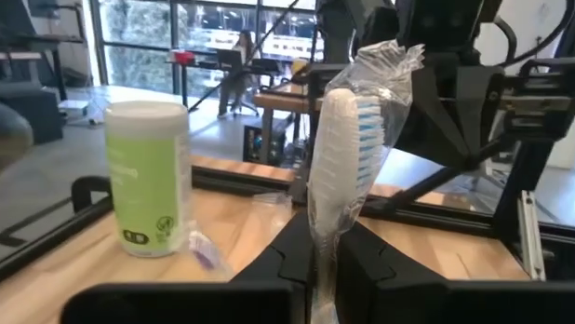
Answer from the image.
Of the wrapped toothbrush seen at <342, 155> and the surface at <31, 94>, which one is farther from the camera? Answer: surface at <31, 94>
The surface at <193, 33> is how far from the camera (metres)? Answer: 4.39
If you measured straight from the wrapped toothbrush seen at <342, 155> to the surface at <195, 97> with a ruler, what would you get (metres)? Answer: 4.61
Can you estimate how far the surface at <31, 94> is from the surface at <144, 18> (metres)? Answer: 2.18
Which sits in front relative to the camera, the surface at <195, 97> or the surface at <300, 195>? Answer: surface at <300, 195>
Looking at this photo, what's the depth of the surface at <25, 300> (metres)? Answer: 0.36
Which of the surface at <144, 18> or the surface at <367, 266> is the shorter distance from the camera? Answer: surface at <367, 266>
